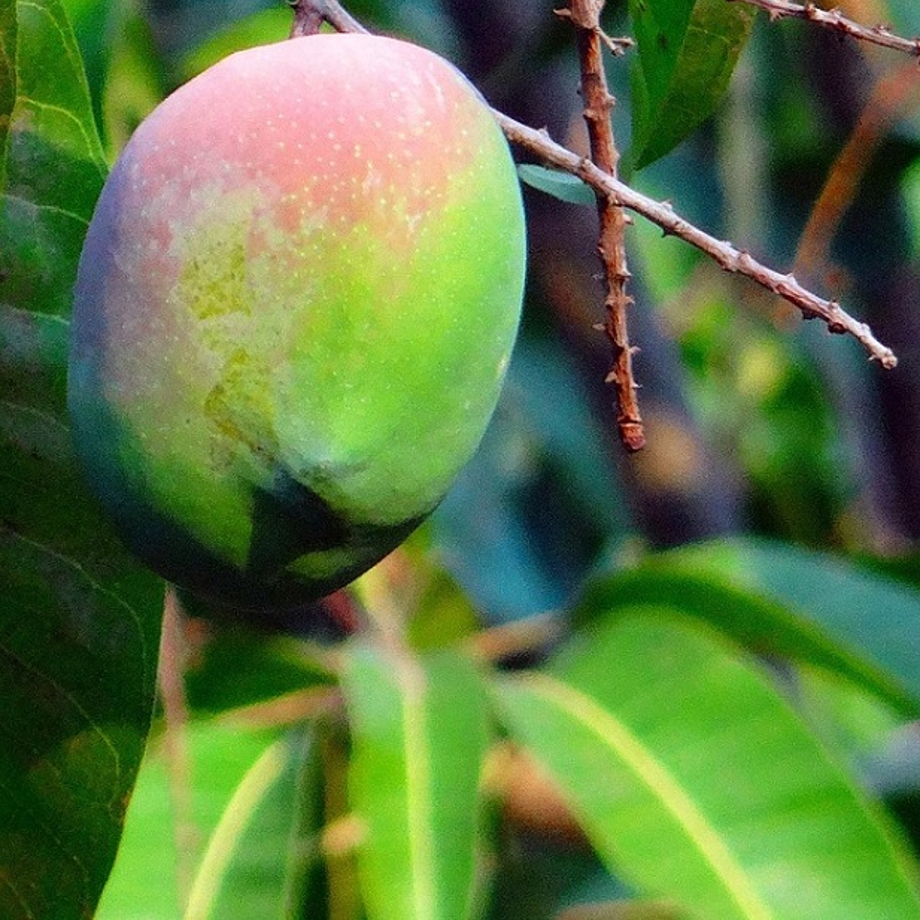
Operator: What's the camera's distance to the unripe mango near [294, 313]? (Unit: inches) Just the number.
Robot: 22.4
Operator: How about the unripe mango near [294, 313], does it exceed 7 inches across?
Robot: Nope.
